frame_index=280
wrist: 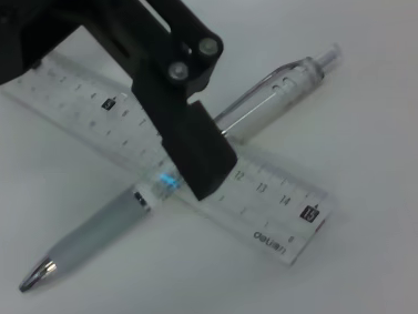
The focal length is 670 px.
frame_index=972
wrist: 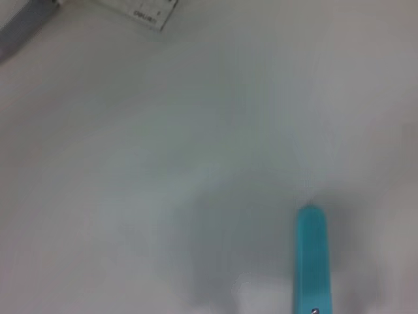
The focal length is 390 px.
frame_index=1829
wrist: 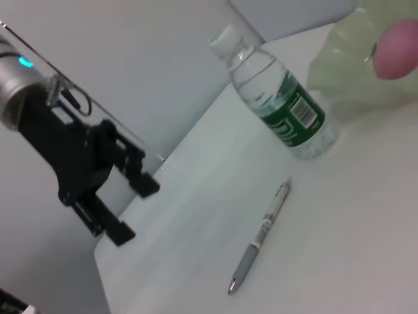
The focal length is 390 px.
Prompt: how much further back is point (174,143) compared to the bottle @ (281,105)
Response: Around 47.5 centimeters, I think.

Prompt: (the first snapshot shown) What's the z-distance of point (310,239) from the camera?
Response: 23.1 centimeters or so.

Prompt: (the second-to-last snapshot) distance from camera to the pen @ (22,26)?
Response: It's about 20.6 centimeters away.

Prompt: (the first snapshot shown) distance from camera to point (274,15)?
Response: Its depth is about 28.0 centimeters.

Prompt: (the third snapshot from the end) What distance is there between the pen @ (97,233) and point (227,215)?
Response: 4.8 centimeters

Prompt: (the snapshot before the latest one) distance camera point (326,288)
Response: Approximately 18.9 centimeters.

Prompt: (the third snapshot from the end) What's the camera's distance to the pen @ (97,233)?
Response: Roughly 24.3 centimeters from the viewpoint.

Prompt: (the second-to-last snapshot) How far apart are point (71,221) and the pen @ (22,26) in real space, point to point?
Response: Roughly 10.4 centimeters.

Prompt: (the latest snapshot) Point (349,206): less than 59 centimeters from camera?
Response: Yes.

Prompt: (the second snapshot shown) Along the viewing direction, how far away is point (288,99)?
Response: About 20.6 centimeters.

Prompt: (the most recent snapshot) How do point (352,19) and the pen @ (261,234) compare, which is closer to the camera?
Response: the pen @ (261,234)

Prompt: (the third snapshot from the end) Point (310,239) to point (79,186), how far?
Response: The distance is about 9.3 centimeters.

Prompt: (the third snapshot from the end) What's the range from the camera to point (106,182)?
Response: Its depth is about 26.1 centimeters.

